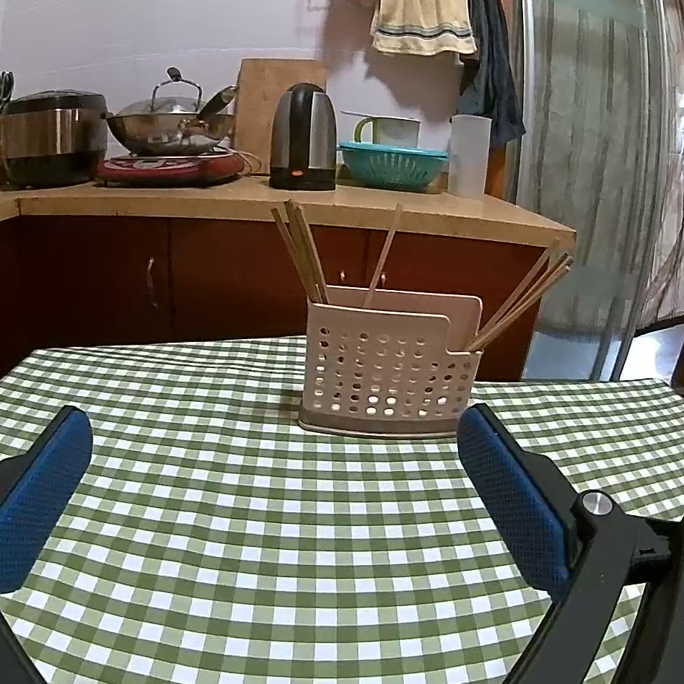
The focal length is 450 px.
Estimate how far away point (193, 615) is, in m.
0.240
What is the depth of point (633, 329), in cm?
141.2
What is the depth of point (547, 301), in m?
1.586
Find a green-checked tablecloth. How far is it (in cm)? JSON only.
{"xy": [276, 527], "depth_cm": 32.7}
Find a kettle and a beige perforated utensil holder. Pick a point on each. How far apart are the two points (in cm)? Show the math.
Kettle: pixel (304, 134), depth: about 87.4 cm
Beige perforated utensil holder: pixel (388, 372), depth: about 42.4 cm
Offset in the image plane: about 39.9 cm
Depth offset = 87.4 - 42.4 = 45.0 cm
Distance = sqrt(offset in the image plane^2 + depth offset^2) = sqrt(39.9^2 + 45.0^2) = 60.1 cm
